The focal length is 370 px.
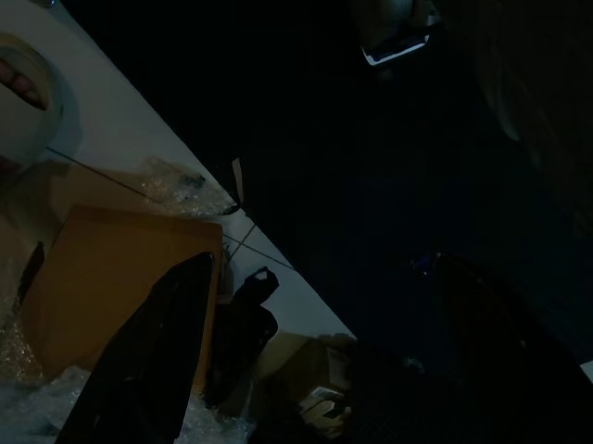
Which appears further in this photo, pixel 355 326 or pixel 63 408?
pixel 355 326

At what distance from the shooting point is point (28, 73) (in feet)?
1.891

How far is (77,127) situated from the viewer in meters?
0.655

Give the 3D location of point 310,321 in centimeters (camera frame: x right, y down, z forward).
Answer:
(3.6, 25.8, 95.0)

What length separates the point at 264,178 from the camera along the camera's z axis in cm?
74.7

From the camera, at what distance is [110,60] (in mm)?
608

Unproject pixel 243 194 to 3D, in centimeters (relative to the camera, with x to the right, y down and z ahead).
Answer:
(-10.9, -5.5, 75.5)

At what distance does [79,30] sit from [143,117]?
15.7 centimetres

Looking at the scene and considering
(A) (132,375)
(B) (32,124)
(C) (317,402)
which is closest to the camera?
(A) (132,375)

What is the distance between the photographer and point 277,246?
831mm

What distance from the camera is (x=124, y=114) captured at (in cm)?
65.2

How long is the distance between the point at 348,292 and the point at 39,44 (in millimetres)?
790

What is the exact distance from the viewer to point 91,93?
0.627 meters

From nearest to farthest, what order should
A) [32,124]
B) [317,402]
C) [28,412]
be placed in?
[28,412] → [32,124] → [317,402]

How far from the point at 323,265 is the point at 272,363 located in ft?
1.148

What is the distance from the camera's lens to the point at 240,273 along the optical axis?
32.85 inches

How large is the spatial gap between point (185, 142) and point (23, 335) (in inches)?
15.70

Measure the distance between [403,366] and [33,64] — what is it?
1042 millimetres

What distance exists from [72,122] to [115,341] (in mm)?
707

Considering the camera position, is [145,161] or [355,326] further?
[355,326]

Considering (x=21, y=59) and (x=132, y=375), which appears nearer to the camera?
(x=132, y=375)

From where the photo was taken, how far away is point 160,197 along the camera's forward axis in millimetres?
714

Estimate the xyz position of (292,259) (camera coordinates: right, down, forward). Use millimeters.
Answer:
(-10, 88, 854)
